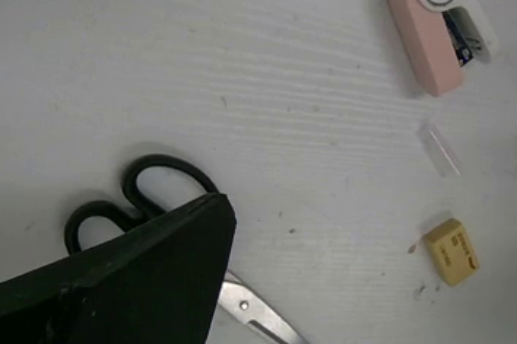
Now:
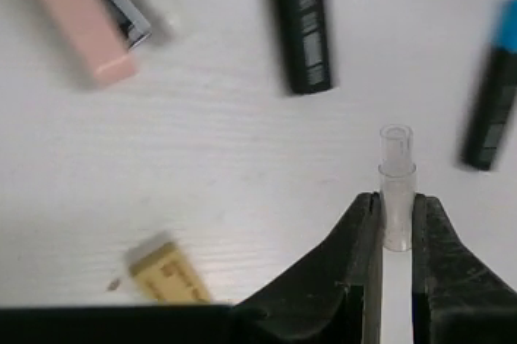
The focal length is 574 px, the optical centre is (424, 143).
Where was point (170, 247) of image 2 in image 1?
[455, 222]
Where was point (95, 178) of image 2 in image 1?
[411, 165]
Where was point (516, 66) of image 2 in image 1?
out of view
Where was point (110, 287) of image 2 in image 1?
[409, 250]
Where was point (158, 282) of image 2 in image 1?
[447, 248]
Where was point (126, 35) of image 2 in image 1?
[459, 58]
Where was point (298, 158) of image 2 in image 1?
out of view
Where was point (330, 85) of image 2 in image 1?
out of view
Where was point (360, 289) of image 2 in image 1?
on the gripper
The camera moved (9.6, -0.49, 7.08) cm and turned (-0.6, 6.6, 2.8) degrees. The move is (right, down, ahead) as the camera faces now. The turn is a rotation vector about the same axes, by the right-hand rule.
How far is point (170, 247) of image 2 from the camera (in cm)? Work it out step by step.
Match in image 1: (455, 222)
Lens distortion: small
Corrected for the turn = (455, 222) rotated by (0.6, -6.6, -2.8) degrees = (393, 216)
Parallax in x = 393 - 170 = 223 px
Pixels from centre = 393 - 424 = -31 px
Depth = (focal length * move right - pixels from centre * move ahead) / parallax = (574 * 9.6 - (-31) * 7.08) / 223 = (5510.4 - (-219.48)) / 223 = 5729.88 / 223 = 25.7 cm
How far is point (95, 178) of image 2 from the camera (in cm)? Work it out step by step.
Match in image 1: (411, 165)
Lens distortion: small
Corrected for the turn = (411, 165) rotated by (0.6, -6.6, -2.8) degrees = (345, 161)
Parallax in x = 345 - 95 = 250 px
Pixels from centre = 345 - 424 = -79 px
Depth = (focal length * move right - pixels from centre * move ahead) / parallax = (574 * 9.6 - (-79) * 7.08) / 250 = (5510.4 - (-559.32)) / 250 = 6069.72 / 250 = 24.3 cm
